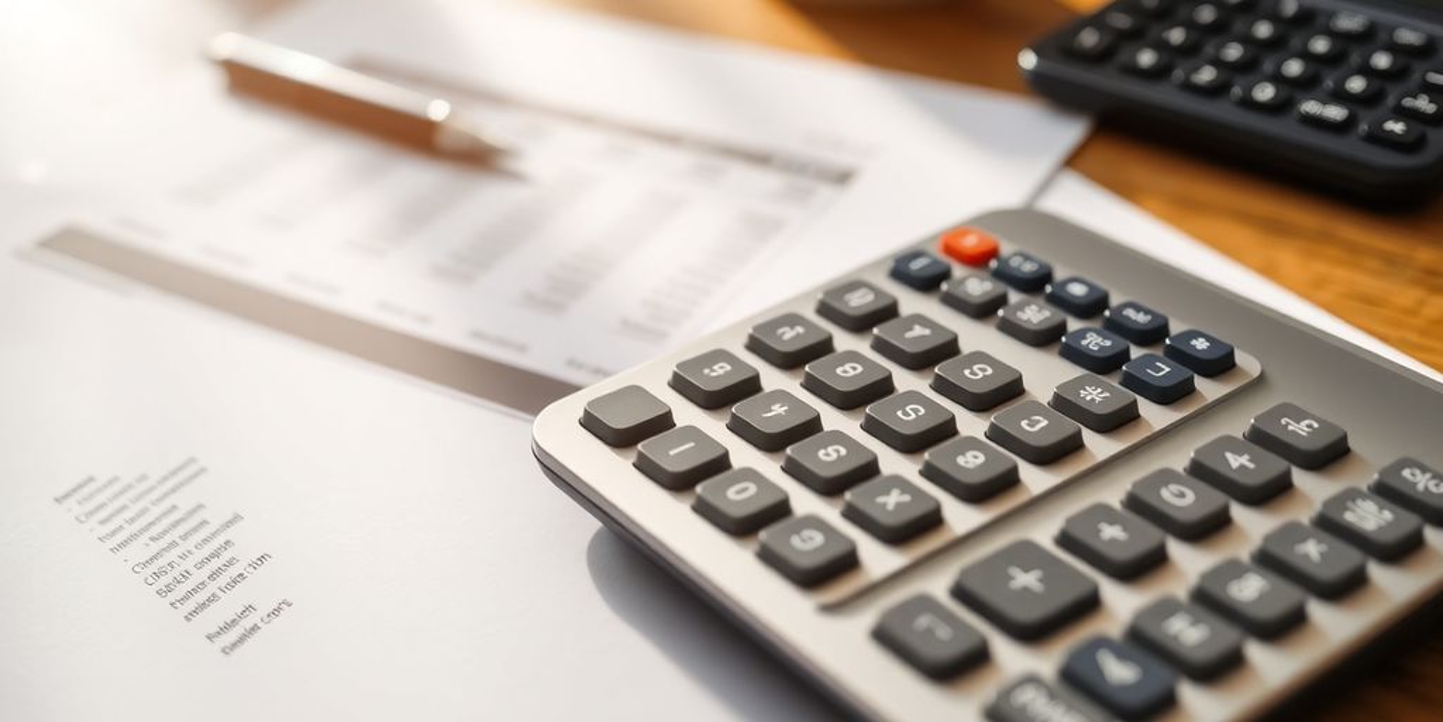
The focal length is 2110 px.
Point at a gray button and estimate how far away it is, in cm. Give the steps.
Position in the image: (681, 459)
Endpoints: (636, 461), (729, 457)
Apparent span = √((729 - 636)² + (461 - 457)²) = 93 px
Real span ≈ 1.2 cm
Distance from the camera = focal length · real span / apparent span = 2110 · 1.2 / 93 = 27.2 cm
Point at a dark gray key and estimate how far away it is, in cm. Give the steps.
Position in the image: (1025, 590)
Endpoints: (954, 584), (1097, 598)
Apparent span = √((1097 - 954)² + (598 - 584)²) = 144 px
Real span ≈ 1.7 cm
Distance from the camera = focal length · real span / apparent span = 2110 · 1.7 / 144 = 24.9 cm
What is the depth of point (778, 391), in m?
0.285
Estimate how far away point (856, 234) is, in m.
0.359
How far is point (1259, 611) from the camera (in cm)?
24.1
